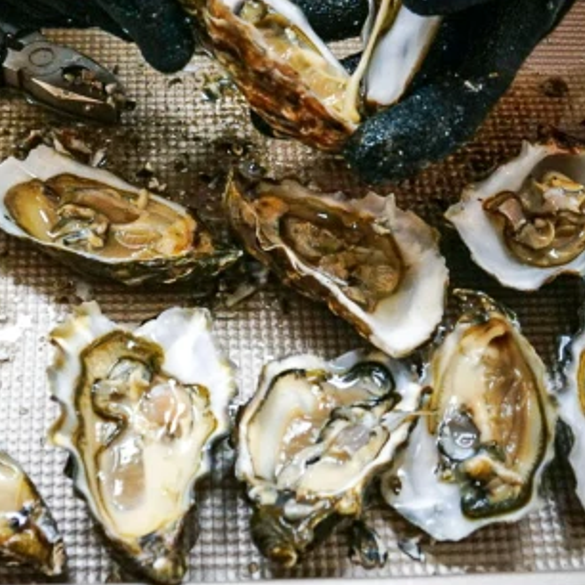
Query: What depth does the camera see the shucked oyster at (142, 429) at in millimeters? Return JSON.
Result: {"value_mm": 447}
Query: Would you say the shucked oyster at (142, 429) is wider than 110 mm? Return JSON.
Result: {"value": false}
